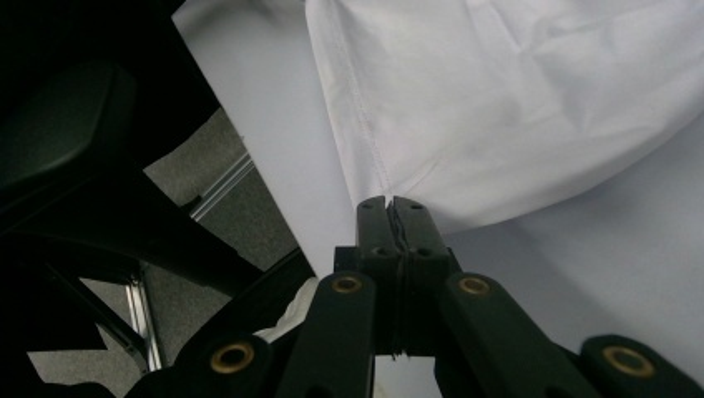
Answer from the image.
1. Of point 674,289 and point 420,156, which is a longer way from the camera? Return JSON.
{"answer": "point 420,156"}
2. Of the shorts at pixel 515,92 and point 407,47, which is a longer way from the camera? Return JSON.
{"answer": "point 407,47"}
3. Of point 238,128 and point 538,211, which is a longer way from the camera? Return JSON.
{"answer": "point 238,128"}
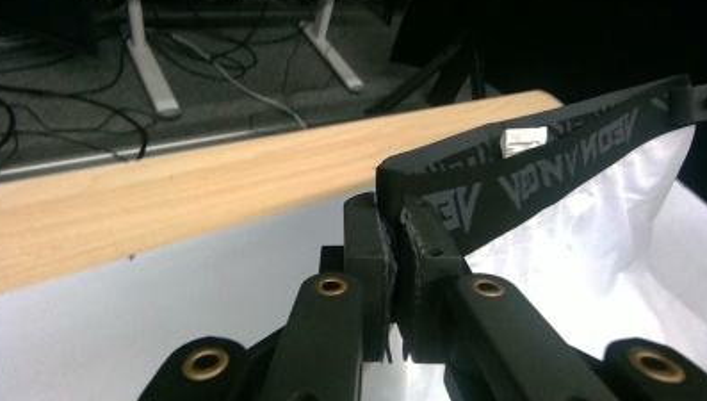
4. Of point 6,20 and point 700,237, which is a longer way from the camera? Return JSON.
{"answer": "point 6,20"}
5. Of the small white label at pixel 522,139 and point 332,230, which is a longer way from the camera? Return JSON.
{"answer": "point 332,230"}
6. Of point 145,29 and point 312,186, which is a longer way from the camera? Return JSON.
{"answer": "point 145,29"}
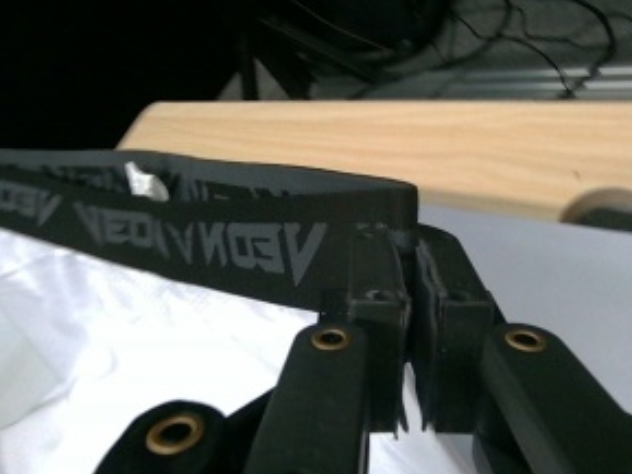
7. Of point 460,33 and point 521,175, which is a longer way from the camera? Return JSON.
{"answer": "point 460,33"}
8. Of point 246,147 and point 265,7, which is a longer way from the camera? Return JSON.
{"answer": "point 265,7"}
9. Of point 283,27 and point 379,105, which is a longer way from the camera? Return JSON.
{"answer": "point 283,27"}
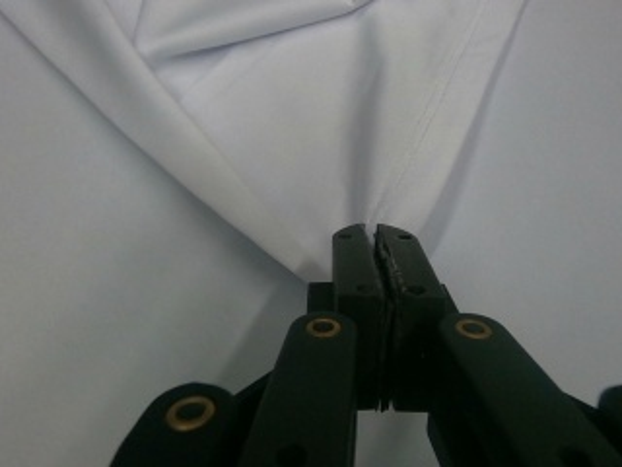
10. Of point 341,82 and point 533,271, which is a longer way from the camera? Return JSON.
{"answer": "point 341,82"}
